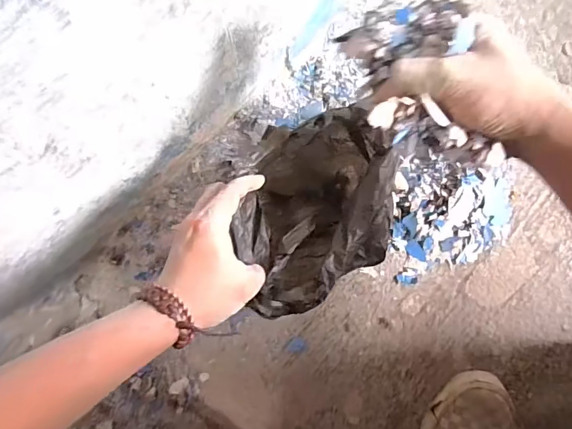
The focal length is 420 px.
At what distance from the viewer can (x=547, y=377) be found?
47.4 cm

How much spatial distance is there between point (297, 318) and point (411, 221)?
175 millimetres

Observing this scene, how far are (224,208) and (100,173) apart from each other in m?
0.130

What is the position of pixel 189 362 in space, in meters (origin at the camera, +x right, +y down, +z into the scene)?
(-0.112, 0.173, 0.506)

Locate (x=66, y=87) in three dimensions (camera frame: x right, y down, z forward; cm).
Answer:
(-14.0, -8.2, 27.9)

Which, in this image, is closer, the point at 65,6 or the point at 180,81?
the point at 65,6

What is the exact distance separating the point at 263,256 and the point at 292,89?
0.753 ft

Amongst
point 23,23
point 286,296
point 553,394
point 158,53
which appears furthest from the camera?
point 553,394

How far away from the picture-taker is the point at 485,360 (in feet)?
1.561

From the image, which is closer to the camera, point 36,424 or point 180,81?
point 36,424

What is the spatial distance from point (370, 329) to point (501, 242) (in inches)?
7.40

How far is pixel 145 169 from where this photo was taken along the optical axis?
450 millimetres

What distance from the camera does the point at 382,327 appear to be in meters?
0.497

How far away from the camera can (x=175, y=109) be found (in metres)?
0.397

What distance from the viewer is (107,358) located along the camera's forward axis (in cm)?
27.8

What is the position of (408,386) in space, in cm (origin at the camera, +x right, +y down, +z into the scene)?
(14.3, 19.9, 48.3)

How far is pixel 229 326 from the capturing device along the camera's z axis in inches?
19.73

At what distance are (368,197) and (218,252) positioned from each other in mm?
143

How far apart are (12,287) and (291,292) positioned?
0.277 meters

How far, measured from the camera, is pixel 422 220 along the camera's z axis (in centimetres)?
47.1

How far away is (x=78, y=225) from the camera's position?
1.420 ft

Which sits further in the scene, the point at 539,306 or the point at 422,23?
the point at 539,306

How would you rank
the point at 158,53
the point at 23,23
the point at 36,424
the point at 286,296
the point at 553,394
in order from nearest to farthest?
the point at 23,23 < the point at 36,424 < the point at 158,53 < the point at 286,296 < the point at 553,394
